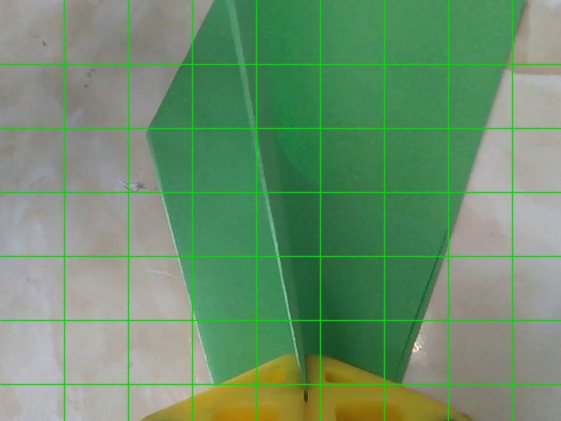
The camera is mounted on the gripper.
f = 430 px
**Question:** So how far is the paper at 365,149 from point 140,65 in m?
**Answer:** 0.093

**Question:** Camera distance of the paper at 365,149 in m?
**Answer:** 0.110

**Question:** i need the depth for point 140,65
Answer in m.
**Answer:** 0.156

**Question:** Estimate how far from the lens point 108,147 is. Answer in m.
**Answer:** 0.147

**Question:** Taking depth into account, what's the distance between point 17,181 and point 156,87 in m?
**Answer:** 0.063

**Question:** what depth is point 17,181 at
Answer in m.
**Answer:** 0.159

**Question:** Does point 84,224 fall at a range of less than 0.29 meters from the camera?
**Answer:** Yes

